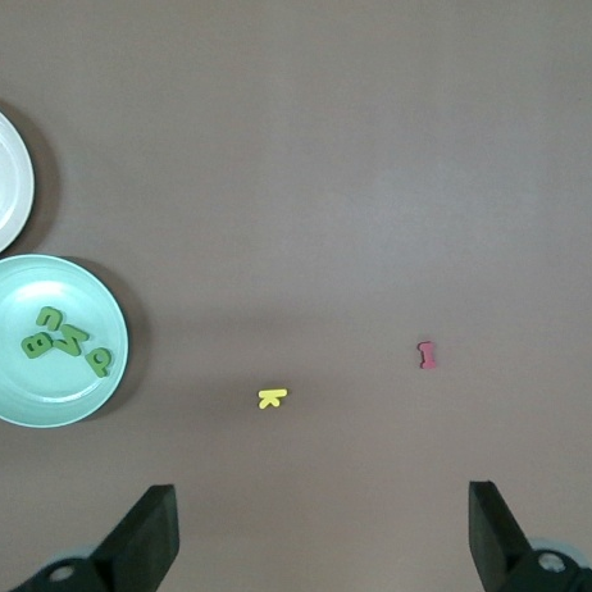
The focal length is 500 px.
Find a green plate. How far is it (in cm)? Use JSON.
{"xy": [24, 359], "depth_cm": 57.8}
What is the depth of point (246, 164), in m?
0.575
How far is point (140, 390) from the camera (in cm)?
59.5
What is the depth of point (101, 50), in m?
0.553
